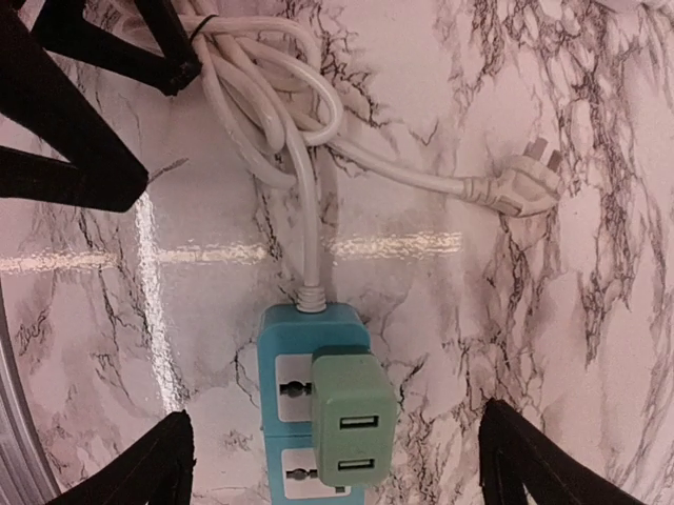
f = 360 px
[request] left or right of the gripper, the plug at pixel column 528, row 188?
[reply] right
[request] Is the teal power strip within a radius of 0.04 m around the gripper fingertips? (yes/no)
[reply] no
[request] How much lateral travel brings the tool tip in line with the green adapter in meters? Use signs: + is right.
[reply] 0.007
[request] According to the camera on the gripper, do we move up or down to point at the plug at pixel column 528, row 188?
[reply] up
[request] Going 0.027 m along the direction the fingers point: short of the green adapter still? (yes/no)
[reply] no
